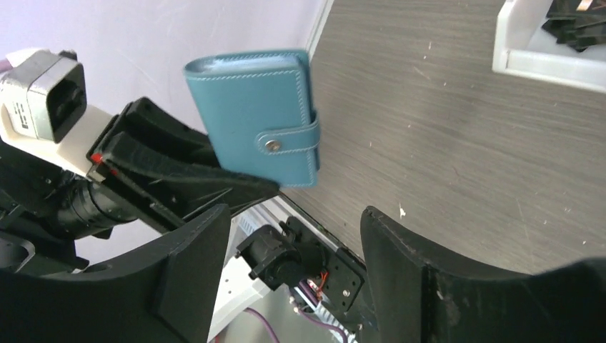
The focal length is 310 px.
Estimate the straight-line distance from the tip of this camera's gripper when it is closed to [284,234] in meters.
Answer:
0.48

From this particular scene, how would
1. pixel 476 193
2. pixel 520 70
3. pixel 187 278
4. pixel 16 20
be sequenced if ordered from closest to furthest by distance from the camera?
pixel 187 278, pixel 520 70, pixel 476 193, pixel 16 20

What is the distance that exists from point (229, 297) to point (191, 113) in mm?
377

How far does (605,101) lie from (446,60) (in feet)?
0.58

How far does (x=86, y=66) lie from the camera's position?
19.26 inches

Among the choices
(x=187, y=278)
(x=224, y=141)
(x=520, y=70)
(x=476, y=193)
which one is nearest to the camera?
(x=187, y=278)

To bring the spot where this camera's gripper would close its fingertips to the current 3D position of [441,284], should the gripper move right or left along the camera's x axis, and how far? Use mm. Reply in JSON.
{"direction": "right", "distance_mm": 33}

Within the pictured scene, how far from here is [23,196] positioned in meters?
0.23

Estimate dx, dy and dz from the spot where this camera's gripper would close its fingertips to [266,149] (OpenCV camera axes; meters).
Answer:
(-0.020, -0.036, 0.062)

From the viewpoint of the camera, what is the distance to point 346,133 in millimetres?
538

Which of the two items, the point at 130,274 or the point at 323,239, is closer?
the point at 130,274

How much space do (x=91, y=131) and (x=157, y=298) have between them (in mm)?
190

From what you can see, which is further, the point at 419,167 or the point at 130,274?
the point at 419,167

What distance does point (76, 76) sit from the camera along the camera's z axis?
194 mm

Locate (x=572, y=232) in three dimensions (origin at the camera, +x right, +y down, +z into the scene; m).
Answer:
(0.278, 0.058, 0.311)

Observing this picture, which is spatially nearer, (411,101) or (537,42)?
(537,42)

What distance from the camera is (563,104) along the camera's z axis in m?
0.33

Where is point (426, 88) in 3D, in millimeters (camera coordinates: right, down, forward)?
(182, -125, 441)

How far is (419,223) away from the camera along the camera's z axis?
427 mm

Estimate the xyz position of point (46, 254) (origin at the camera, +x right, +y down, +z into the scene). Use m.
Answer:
(-0.205, 0.064, 0.249)

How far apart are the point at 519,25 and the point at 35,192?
18.73 inches

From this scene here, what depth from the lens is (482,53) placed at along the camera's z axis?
0.39m

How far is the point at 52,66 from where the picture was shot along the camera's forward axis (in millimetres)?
183

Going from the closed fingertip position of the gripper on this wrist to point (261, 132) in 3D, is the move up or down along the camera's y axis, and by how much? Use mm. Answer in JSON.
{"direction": "up", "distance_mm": 46}

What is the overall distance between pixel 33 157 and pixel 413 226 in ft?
1.38

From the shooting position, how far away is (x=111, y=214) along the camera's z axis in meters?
0.24

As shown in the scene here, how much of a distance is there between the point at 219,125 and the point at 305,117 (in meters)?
0.06
